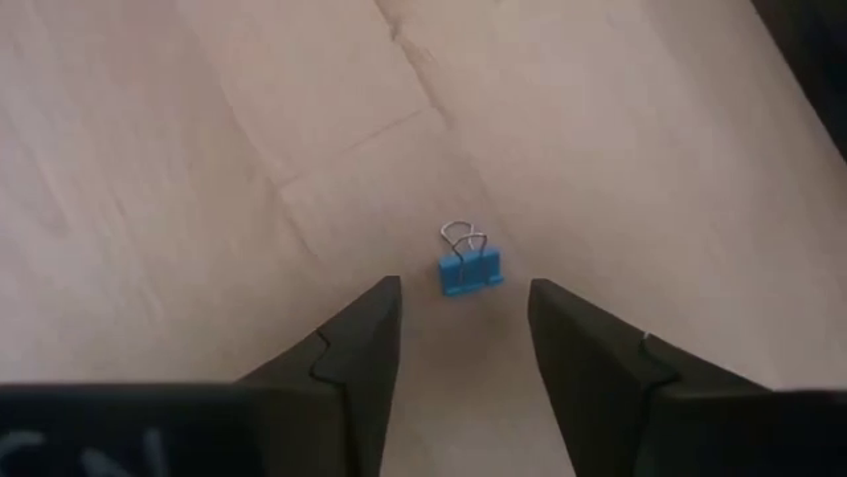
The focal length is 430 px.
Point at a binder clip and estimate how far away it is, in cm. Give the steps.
Location: (469, 270)
Endpoints: (439, 260), (499, 253)
Size in pixels = √((499 - 439)² + (260 - 253)²) = 60 px
Physical size ≈ 1.6 cm
Distance = focal length × physical size / size in pixels = 430 × 1.6 / 60 = 11.5 cm
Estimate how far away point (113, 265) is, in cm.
10.1
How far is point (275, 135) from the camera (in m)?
0.11
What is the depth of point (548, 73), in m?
0.12
